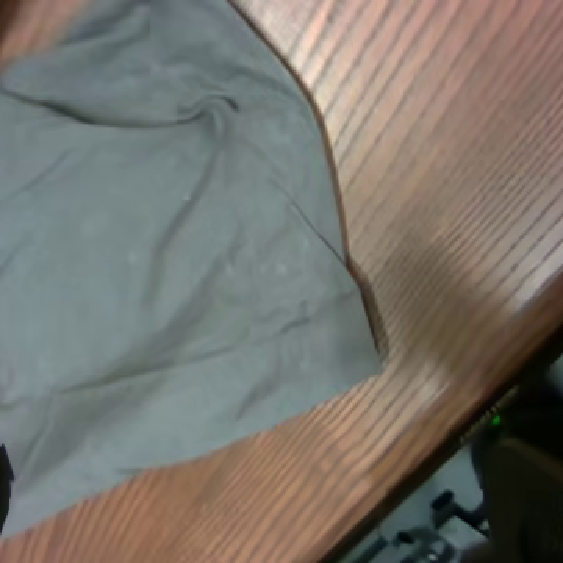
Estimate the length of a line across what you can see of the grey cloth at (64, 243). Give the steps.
True size ~ 32.6 cm
Endpoints: (64, 41), (64, 507)
Size in pixels = 507 - 41 = 466 px
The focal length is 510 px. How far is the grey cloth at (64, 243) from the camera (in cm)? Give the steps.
Depth = focal length * true size / size in pixels = 510 * 32.6 / 466 = 35.7 cm
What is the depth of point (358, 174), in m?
0.274
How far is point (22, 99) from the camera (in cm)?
30.7
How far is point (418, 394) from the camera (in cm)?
30.2
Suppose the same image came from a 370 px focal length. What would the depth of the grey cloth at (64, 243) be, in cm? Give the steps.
Depth = focal length * true size / size in pixels = 370 * 32.6 / 466 = 25.9 cm
